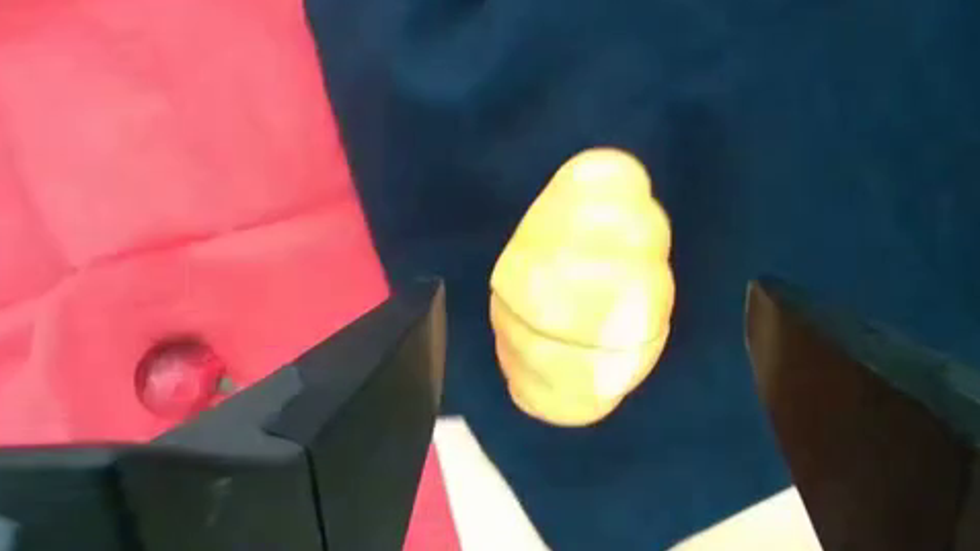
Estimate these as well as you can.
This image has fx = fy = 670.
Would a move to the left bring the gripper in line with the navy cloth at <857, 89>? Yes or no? no
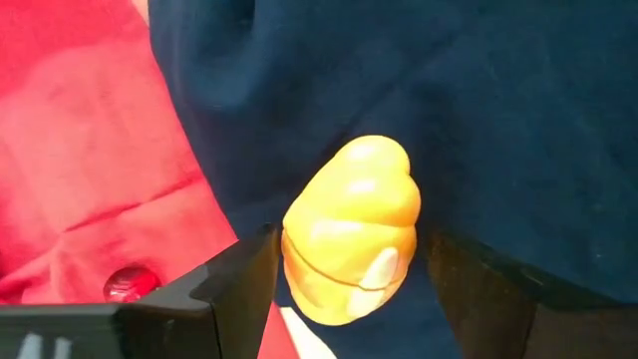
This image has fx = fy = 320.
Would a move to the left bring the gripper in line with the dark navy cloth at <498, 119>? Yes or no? no
